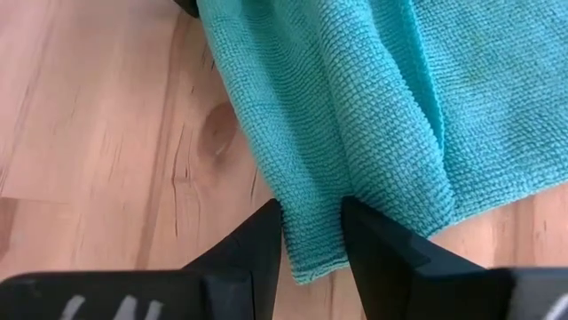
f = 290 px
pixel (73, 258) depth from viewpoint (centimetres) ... 11.0
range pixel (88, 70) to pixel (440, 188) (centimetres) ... 14.5
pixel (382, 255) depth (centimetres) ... 7.1
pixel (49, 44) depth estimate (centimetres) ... 12.7
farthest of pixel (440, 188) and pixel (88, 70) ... pixel (88, 70)
